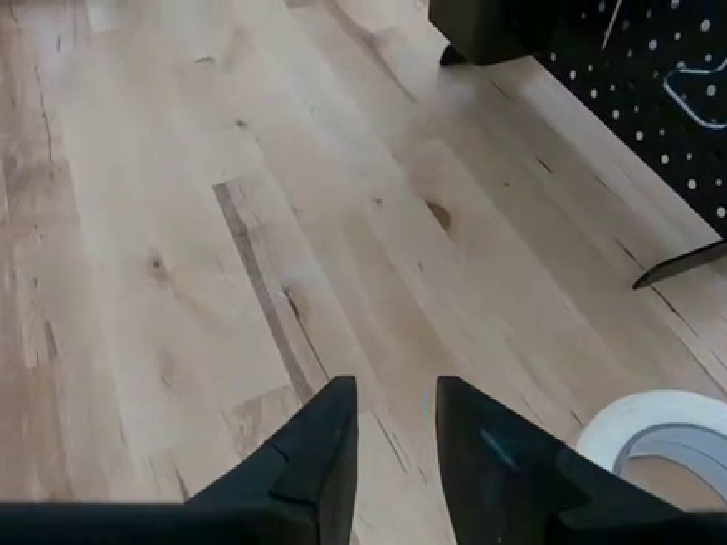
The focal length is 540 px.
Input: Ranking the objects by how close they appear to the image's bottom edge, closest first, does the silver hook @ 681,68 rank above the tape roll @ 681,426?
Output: no
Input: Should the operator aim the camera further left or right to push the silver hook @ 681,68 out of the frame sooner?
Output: left
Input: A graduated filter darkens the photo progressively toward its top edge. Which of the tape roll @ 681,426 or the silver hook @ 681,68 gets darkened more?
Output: the silver hook
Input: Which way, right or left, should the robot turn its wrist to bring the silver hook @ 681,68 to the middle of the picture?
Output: right
